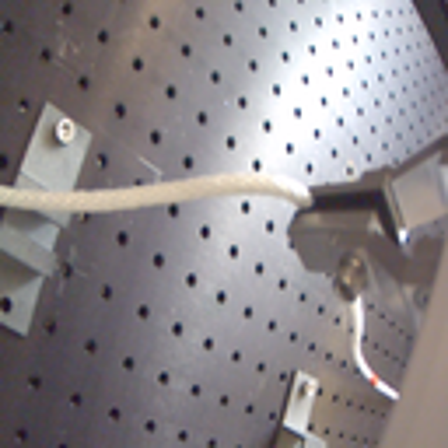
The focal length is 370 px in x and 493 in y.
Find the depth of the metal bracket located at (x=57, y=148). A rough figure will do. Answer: about 18 cm
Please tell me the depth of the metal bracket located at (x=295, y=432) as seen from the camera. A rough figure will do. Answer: about 26 cm
